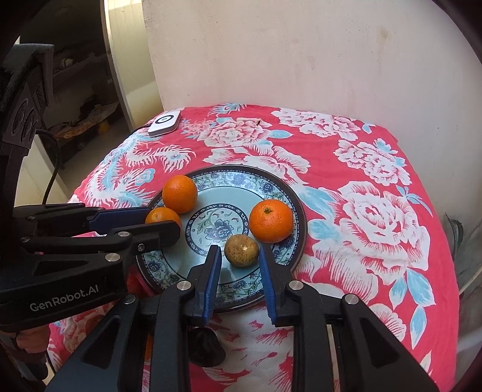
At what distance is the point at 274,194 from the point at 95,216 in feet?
0.514

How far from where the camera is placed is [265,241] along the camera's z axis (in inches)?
5.31

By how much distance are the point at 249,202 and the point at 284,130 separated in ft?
0.572

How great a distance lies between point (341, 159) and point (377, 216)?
0.103 metres

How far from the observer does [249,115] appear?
0.336 meters

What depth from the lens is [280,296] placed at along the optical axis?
7.3 cm

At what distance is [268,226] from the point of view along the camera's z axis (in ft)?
0.420

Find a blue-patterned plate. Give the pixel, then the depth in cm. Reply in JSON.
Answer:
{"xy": [289, 193], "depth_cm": 16.5}

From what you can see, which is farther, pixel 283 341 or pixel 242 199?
pixel 242 199

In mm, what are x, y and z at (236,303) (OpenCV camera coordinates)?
(-4, 64, 106)

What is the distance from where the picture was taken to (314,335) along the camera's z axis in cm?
4.8

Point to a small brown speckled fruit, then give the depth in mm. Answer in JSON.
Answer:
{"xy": [242, 250], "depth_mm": 120}

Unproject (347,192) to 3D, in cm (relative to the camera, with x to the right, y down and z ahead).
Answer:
(11.6, -1.1, 18.0)

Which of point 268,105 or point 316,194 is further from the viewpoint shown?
point 268,105

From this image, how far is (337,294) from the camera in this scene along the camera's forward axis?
11.1cm

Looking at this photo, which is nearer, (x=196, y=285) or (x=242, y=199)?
(x=196, y=285)

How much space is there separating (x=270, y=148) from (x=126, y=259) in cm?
22.4

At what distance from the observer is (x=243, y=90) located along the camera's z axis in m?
0.352

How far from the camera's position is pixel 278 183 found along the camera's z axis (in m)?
0.176
